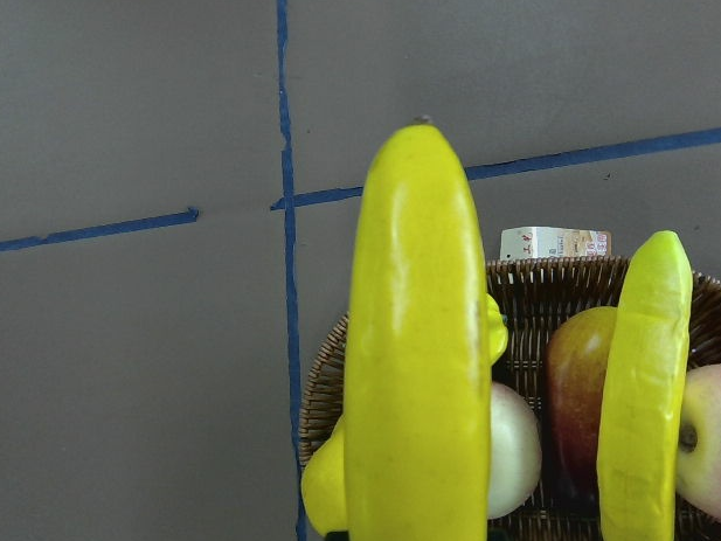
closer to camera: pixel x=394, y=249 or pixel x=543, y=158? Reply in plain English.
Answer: Of pixel x=394, y=249 and pixel x=543, y=158, the one in front from the camera's view is pixel x=394, y=249.
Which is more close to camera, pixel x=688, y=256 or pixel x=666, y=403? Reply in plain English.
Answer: Between pixel x=688, y=256 and pixel x=666, y=403, the one closer to the camera is pixel x=666, y=403.
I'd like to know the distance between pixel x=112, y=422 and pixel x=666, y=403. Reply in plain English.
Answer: The distance separating pixel x=112, y=422 and pixel x=666, y=403 is roughly 435 mm.
